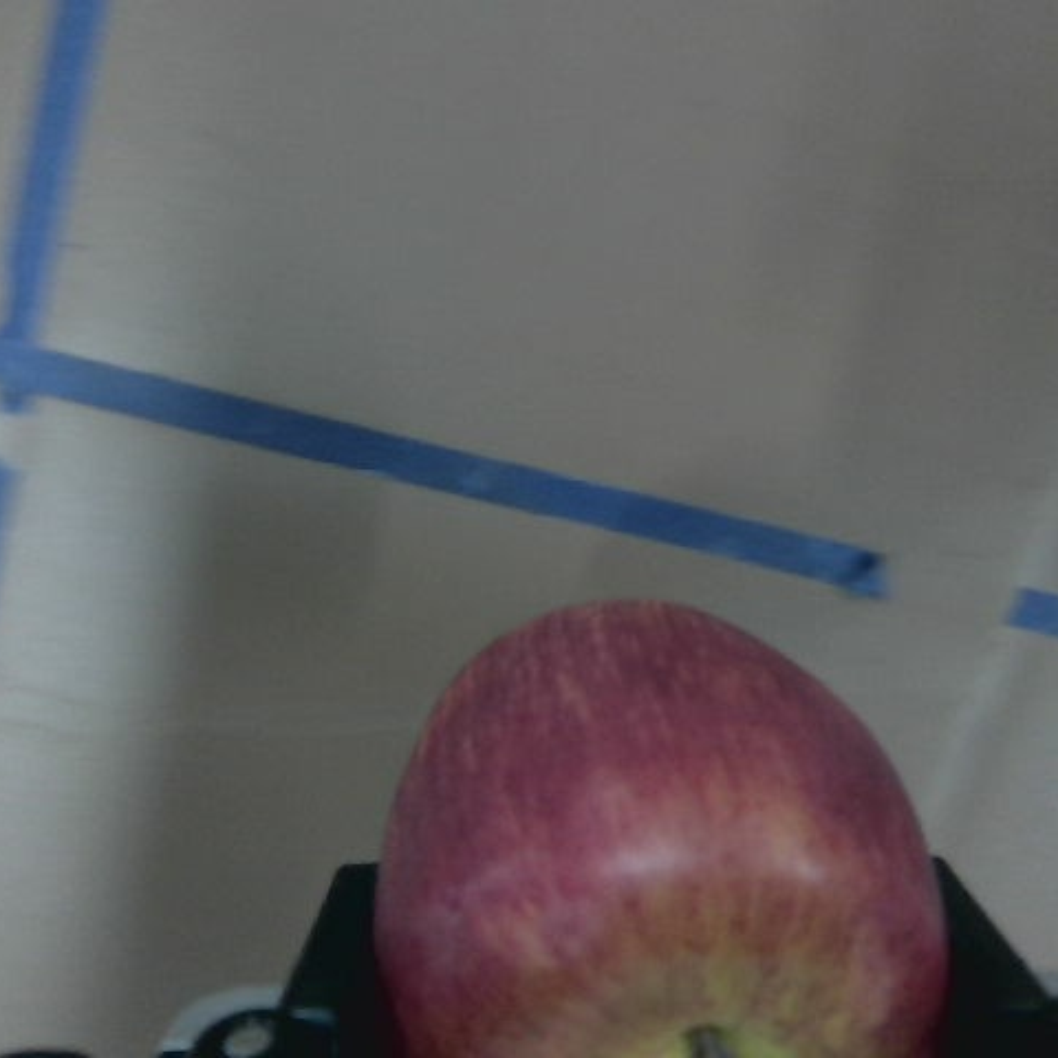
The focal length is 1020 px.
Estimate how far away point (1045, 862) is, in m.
0.261
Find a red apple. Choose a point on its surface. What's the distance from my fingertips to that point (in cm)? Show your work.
Where the fingertips would meet: pixel (636, 899), depth ~ 16.0 cm
Red apple: pixel (655, 854), depth ~ 12.5 cm
Forward = object depth - fingertip depth = 12.5 - 16.0 = -3.5 cm
Right of the fingertips ~ 0.0 cm
Down from the fingertips ~ -1.8 cm
Total distance = sqrt(forward**2 + right**2 + down**2) = sqrt((-3.5)**2 + 0.0**2 + (-1.8)**2) = 3.9 cm
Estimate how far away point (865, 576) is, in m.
0.242
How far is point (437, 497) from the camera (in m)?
0.231
